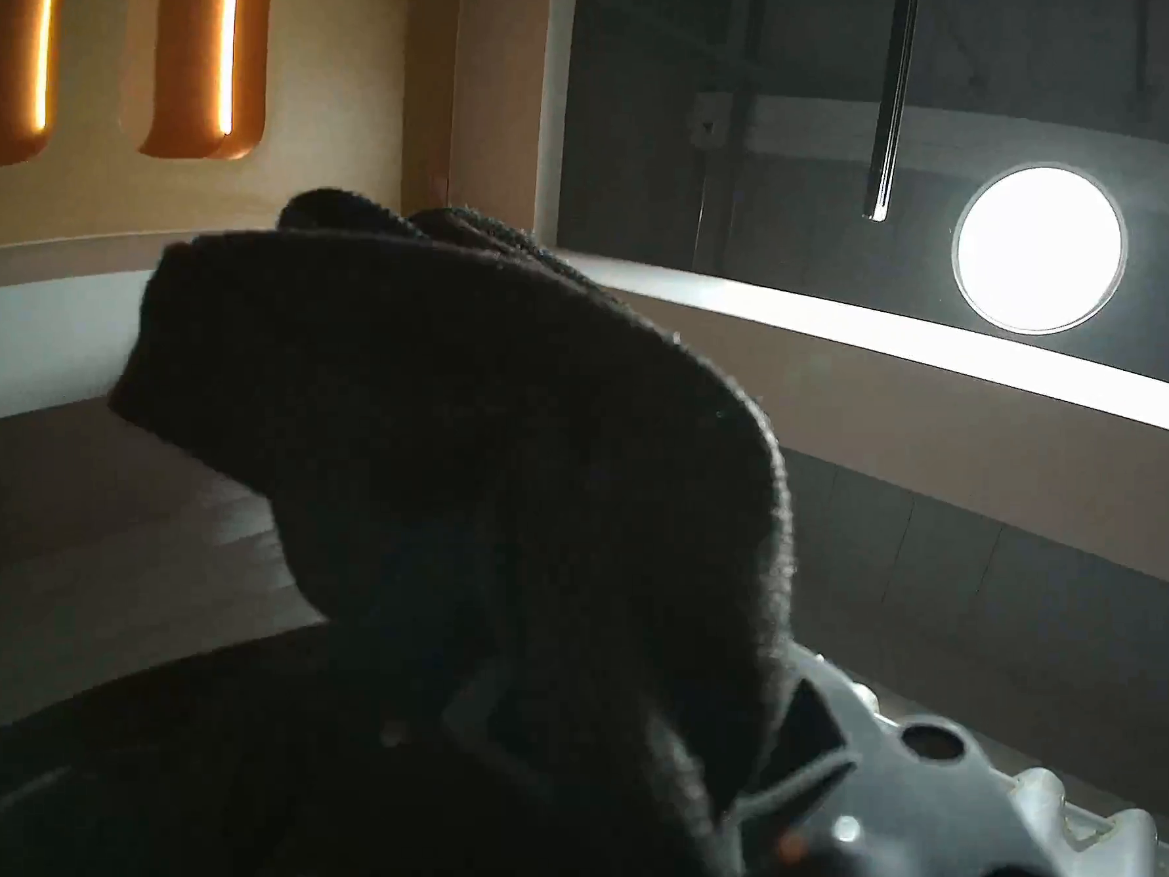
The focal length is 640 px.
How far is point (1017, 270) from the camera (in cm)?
162.1
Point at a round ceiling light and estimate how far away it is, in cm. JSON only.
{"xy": [1038, 248], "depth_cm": 157.3}
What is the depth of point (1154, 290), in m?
2.85
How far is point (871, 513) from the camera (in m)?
3.84
